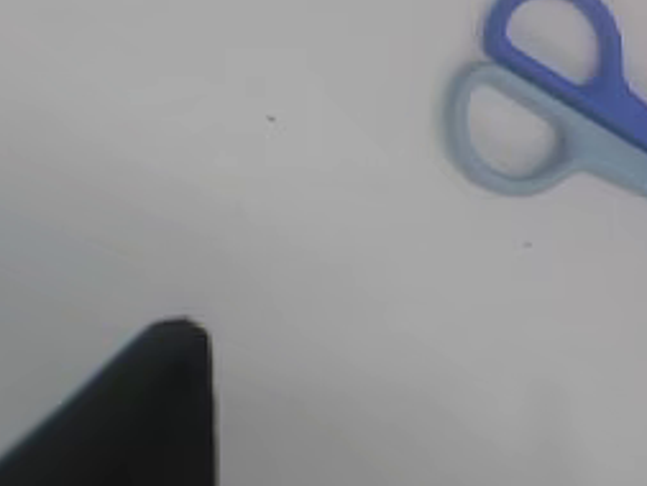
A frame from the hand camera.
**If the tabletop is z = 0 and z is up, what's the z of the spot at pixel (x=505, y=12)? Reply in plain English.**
It's 0 in up.

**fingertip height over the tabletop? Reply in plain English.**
I'd estimate 6 in.

